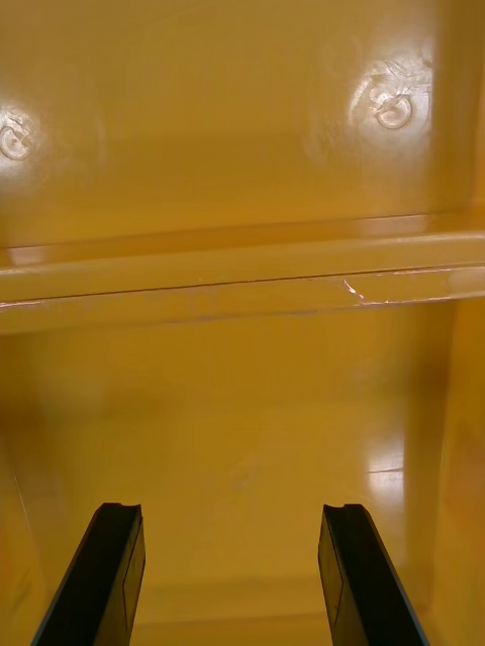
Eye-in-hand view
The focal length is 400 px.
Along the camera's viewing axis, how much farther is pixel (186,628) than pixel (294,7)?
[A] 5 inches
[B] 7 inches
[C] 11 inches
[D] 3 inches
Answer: [A]
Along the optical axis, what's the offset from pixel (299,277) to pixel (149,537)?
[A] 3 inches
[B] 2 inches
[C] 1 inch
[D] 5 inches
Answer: [D]
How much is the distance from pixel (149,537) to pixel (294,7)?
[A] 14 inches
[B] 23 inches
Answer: [A]
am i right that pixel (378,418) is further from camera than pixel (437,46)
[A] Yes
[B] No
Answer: [A]
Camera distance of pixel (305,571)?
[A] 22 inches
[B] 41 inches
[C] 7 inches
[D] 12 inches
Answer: [D]
